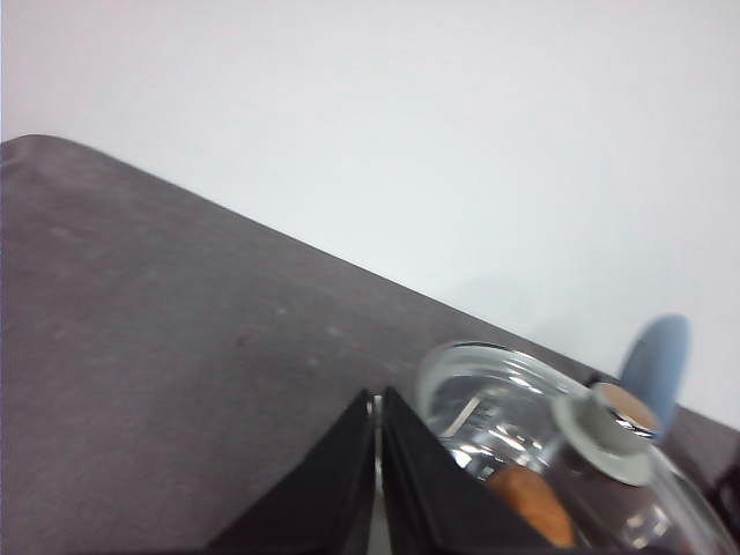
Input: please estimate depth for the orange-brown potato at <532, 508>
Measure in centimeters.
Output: About 35.6 cm from the camera.
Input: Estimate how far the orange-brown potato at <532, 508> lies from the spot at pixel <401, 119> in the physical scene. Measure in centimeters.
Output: ~51.0 cm
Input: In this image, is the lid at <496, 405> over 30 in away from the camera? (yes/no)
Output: no
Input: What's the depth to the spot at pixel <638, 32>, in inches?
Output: Looks like 26.0 in.
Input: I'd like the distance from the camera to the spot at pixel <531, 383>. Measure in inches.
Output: About 17.5 in from the camera.
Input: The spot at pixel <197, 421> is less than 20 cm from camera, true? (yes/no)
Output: no
